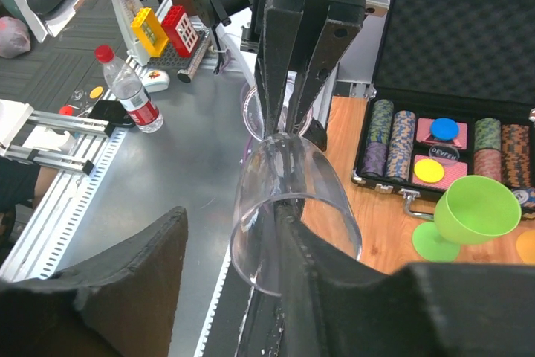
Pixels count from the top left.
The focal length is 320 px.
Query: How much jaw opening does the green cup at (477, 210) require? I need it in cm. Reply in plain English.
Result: Probably around 7.8 cm.
